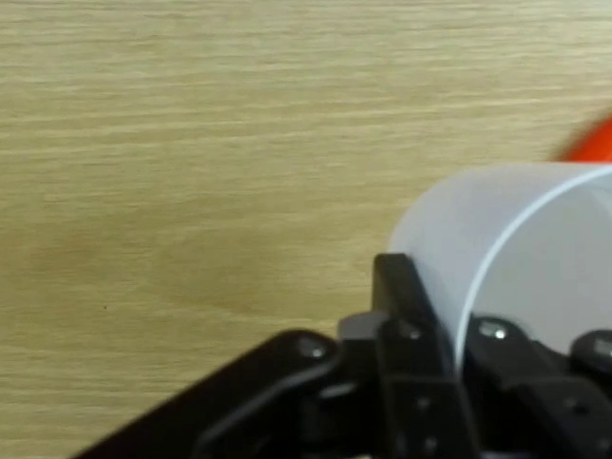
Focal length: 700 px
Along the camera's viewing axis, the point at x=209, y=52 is 0.269 m out.
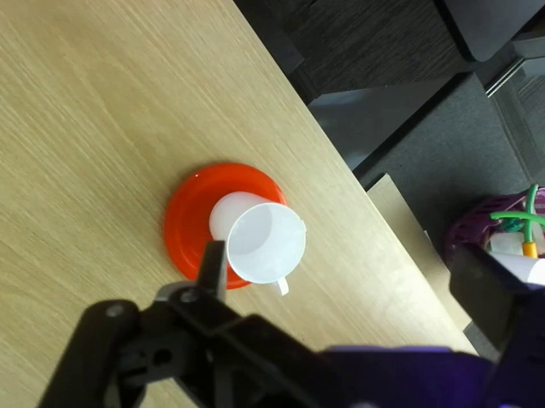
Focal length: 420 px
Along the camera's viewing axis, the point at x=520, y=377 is 0.079 m out.
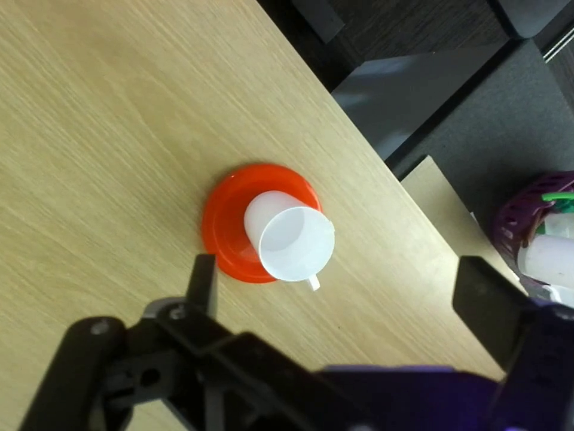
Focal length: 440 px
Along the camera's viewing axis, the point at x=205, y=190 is 0.457 m out.
